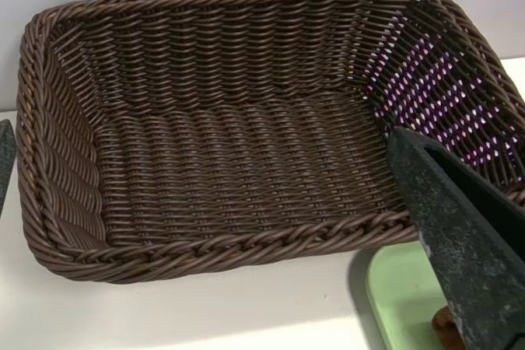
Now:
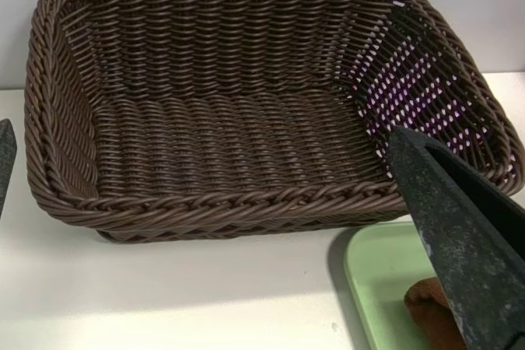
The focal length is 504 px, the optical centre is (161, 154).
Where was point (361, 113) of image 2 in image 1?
[378, 115]
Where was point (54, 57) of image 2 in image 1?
[47, 86]
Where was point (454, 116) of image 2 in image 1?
[480, 122]
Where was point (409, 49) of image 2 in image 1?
[428, 47]
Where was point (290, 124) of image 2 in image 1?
[302, 133]
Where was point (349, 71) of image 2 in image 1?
[363, 70]
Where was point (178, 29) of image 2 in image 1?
[177, 41]
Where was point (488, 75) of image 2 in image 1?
[514, 61]
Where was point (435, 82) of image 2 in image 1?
[458, 84]
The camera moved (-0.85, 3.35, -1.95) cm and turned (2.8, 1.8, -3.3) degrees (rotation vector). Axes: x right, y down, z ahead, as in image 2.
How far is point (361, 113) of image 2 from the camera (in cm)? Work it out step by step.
Match in image 1: (378, 115)
Lens distortion: small
With the camera's turn undone = (378, 115) rotated by (-2.8, -1.8, 3.3) degrees = (360, 152)
Parallax in y = 152 - 113 = 39 px
Pixels from centre = 152 - 154 = -2 px
Depth = (focal length * move down - pixels from centre * move ahead) / parallax = (504 * 3.35 - (-2) * (-1.95)) / 39 = (1688.4 - 3.9) / 39 = 1684.5 / 39 = 43.2 cm
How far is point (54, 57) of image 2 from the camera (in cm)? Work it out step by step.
Match in image 1: (47, 86)
Lens distortion: small
With the camera's turn undone = (47, 86) rotated by (-2.8, -1.8, 3.3) degrees = (34, 104)
Parallax in y = 104 - 57 = 47 px
Pixels from centre = 104 - 154 = -50 px
Depth = (focal length * move down - pixels from centre * move ahead) / parallax = (504 * 3.35 - (-50) * (-1.95)) / 47 = (1688.4 - 97.5) / 47 = 1590.9 / 47 = 33.8 cm
